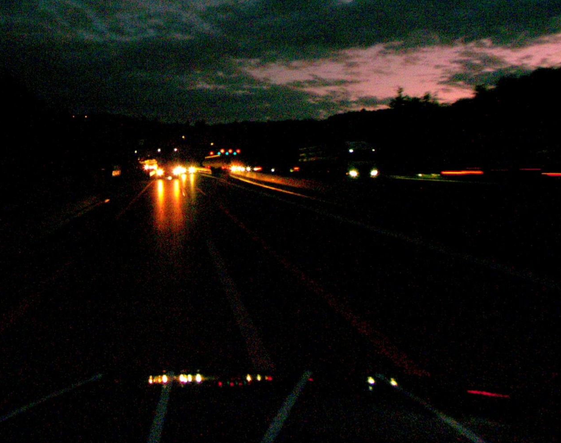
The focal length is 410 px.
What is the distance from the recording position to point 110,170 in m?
57.7

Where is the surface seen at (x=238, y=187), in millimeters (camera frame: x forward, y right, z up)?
(26561, -2718, 2108)

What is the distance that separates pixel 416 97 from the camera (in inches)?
3357

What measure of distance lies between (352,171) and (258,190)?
19929mm

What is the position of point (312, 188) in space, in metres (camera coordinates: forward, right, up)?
(17.44, 1.21, 1.33)

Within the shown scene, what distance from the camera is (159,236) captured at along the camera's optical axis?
918 centimetres

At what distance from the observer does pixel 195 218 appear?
39.9ft

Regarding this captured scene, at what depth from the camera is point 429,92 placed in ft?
265

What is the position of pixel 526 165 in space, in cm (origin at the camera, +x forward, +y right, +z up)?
(3533, 1741, 435)

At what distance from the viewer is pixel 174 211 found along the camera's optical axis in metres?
13.9

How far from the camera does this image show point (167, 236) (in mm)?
9193

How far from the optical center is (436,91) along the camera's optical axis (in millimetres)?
77002

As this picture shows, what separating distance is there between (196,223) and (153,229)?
151 cm

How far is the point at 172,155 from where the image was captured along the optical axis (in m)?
46.0
